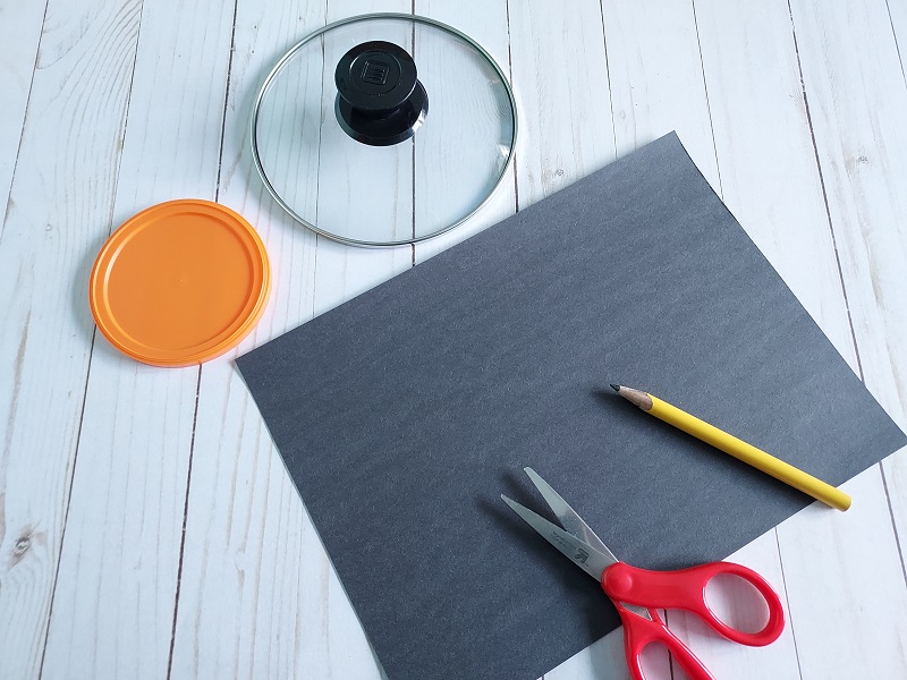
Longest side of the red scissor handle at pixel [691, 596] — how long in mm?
99 millimetres.
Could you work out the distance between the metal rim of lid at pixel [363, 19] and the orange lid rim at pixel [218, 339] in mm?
214 millimetres.
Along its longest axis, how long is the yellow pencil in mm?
147 millimetres.
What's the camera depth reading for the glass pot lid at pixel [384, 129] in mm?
714 millimetres.
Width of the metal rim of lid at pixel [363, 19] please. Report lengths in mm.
161 millimetres.
